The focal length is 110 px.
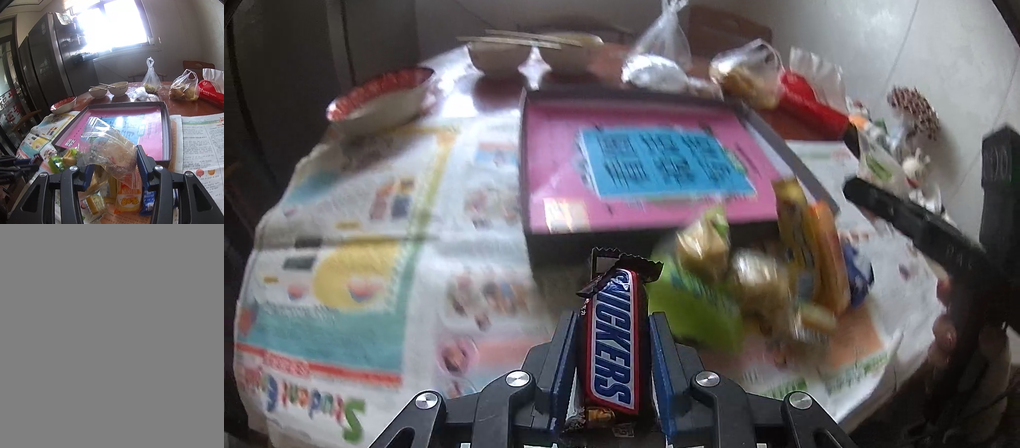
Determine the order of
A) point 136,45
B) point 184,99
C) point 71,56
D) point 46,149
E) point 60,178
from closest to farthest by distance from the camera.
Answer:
1. point 60,178
2. point 46,149
3. point 184,99
4. point 71,56
5. point 136,45

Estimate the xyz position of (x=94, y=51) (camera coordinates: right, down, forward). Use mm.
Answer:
(-235, -772, 1183)

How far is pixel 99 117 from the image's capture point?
1.257 ft

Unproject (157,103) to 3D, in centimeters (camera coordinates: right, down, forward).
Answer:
(15.1, -3.0, 32.9)

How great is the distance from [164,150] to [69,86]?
104.6cm

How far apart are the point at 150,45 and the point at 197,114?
1.145 m

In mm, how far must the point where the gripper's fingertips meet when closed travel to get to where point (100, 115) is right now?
276

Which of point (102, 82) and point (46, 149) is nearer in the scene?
point (46, 149)

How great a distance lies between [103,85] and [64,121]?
12.72 inches

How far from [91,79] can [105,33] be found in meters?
0.723

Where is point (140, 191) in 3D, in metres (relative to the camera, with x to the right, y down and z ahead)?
(0.042, 0.116, 0.119)

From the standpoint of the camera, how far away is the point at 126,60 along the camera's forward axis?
1.257 m

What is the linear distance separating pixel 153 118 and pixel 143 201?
0.230m

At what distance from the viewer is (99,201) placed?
12.1cm

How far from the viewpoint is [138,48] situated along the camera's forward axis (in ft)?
3.698

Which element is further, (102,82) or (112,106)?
(102,82)

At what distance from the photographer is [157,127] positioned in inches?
10.26

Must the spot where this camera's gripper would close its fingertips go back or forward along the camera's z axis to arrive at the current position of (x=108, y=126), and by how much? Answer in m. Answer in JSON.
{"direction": "back", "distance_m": 0.018}

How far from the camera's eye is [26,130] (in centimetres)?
135.5

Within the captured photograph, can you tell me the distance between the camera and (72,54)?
0.986 m

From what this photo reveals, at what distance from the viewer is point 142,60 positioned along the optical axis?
1192 millimetres

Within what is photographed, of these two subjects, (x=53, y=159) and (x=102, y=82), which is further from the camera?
(x=102, y=82)

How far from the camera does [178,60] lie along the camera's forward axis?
3.281 feet

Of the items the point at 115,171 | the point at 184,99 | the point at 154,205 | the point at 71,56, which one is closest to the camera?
the point at 154,205

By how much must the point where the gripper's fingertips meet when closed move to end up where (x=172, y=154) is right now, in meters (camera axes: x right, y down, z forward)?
(0.124, 0.043, 0.063)

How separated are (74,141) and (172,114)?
1.060ft

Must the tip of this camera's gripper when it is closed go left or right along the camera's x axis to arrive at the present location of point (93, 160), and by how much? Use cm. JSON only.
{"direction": "left", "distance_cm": 2.3}
